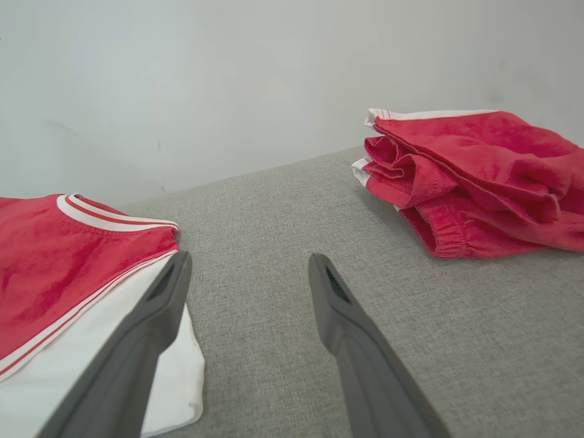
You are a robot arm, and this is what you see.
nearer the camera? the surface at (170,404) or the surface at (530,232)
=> the surface at (170,404)
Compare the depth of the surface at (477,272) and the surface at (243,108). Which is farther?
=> the surface at (243,108)
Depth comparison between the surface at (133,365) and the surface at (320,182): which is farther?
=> the surface at (320,182)
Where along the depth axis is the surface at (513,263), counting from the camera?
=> 7.8 inches
